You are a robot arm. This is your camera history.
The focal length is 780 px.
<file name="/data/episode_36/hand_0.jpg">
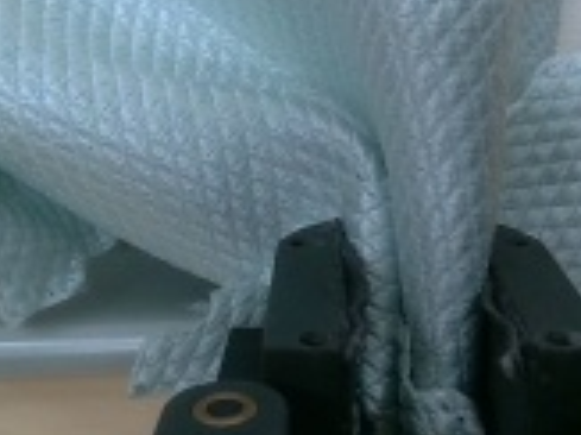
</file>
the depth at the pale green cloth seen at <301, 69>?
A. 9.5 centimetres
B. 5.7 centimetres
A
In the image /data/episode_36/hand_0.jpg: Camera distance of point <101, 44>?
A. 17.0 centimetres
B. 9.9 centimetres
B
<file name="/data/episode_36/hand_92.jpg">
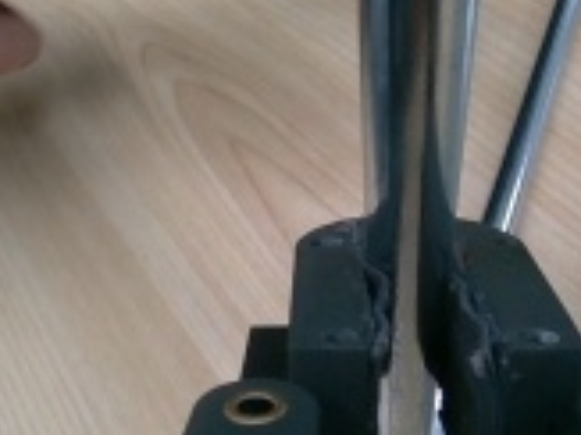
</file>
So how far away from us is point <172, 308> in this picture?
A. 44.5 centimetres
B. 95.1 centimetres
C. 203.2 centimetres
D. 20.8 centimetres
D
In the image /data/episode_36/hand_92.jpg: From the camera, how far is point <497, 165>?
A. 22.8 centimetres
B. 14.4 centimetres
A
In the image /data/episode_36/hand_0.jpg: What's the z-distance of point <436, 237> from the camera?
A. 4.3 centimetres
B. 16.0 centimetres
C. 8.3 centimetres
C
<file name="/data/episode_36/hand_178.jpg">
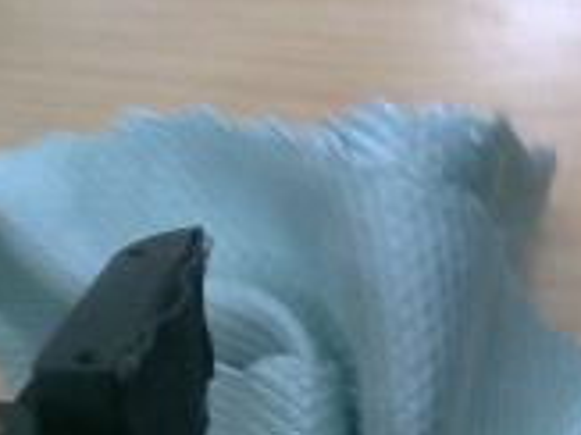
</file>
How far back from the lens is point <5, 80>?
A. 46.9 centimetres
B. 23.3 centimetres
B
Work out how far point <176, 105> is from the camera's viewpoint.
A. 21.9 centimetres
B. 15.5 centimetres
A
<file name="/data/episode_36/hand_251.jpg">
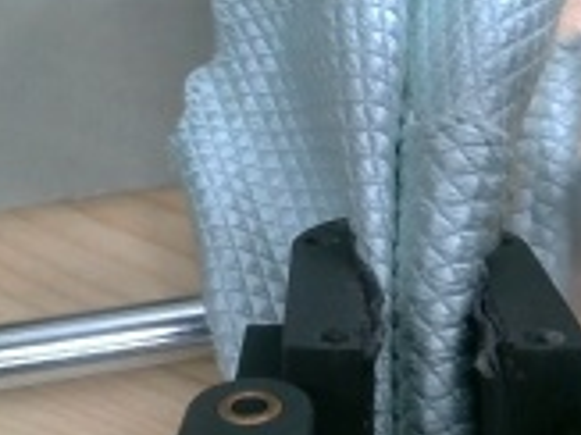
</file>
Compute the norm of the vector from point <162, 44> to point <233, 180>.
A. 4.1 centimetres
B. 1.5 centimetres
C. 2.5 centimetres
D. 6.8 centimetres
D
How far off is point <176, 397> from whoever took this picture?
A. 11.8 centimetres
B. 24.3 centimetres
A
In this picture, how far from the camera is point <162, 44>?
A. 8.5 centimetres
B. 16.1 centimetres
B
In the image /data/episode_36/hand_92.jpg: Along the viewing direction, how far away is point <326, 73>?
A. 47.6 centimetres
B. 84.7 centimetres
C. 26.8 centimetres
C
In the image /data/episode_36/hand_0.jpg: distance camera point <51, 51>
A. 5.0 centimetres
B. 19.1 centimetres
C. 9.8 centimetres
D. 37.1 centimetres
C
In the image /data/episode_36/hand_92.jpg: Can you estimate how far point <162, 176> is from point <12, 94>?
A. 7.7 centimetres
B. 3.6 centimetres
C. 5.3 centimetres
A
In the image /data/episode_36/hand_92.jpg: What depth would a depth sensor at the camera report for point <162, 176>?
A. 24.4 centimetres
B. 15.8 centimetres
A
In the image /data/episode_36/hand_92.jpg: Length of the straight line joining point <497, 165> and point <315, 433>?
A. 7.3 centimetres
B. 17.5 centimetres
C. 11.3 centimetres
B
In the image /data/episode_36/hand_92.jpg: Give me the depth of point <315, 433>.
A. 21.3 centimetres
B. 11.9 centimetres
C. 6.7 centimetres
C
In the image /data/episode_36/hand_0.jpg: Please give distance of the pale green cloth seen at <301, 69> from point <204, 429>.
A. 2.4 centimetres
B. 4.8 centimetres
B
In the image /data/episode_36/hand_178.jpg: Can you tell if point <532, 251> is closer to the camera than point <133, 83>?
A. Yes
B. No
A
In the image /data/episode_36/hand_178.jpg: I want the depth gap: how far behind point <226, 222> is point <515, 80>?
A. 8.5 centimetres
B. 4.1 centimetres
A
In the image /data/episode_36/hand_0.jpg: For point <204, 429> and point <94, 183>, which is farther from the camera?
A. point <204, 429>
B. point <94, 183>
B
